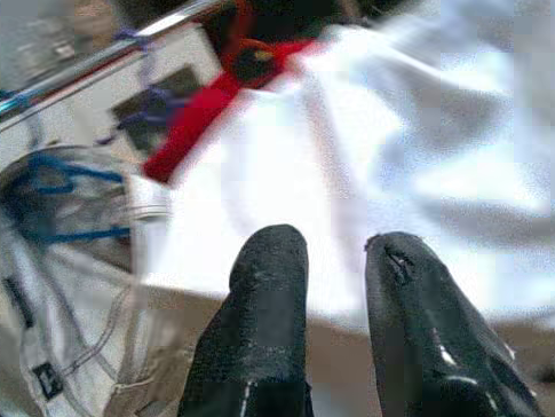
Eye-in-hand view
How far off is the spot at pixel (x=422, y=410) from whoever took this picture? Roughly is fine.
Maybe 6 centimetres.
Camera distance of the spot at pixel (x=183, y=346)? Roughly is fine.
Maybe 46 centimetres.
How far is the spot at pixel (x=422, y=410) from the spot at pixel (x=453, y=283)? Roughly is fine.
~2 centimetres
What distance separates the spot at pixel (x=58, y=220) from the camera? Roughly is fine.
That's 54 centimetres.
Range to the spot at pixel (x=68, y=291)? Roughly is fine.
Estimated at 57 centimetres.
